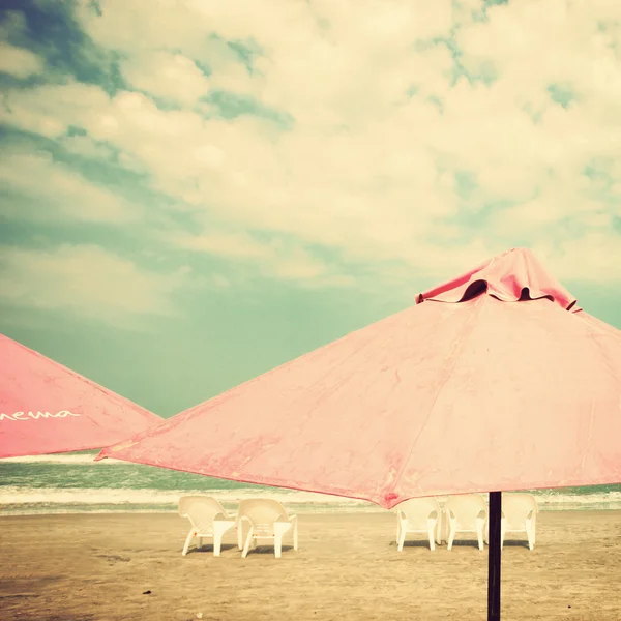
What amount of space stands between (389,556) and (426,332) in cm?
1087

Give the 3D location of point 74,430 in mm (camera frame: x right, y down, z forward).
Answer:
(-1827, 924, 5328)

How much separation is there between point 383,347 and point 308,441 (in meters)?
0.66

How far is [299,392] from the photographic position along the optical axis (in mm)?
3184

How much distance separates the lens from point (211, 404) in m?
3.42

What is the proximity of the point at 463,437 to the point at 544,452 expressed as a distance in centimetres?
29

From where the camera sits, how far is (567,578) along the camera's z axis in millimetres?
11375

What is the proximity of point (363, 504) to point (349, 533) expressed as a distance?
33.7 ft

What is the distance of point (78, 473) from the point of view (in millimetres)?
40562

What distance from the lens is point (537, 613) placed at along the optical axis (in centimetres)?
915

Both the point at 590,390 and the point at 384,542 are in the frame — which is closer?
the point at 590,390

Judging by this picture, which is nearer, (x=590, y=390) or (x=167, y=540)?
(x=590, y=390)

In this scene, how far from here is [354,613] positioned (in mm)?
9211

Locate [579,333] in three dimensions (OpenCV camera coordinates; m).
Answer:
(1.19, 0.10, 3.05)

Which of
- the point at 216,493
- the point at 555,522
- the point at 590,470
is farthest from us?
the point at 216,493

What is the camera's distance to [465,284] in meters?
3.56

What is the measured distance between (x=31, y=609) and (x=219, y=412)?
8.02m

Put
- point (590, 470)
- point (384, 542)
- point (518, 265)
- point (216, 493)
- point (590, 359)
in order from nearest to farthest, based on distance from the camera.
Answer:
point (590, 470) → point (590, 359) → point (518, 265) → point (384, 542) → point (216, 493)

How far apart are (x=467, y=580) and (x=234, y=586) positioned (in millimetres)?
3637

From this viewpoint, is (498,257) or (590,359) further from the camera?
(498,257)

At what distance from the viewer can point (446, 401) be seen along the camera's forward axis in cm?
267

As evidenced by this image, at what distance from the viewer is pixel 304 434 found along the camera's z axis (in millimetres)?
2867

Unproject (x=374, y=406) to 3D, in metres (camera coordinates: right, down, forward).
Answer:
(0.26, 0.39, 2.84)
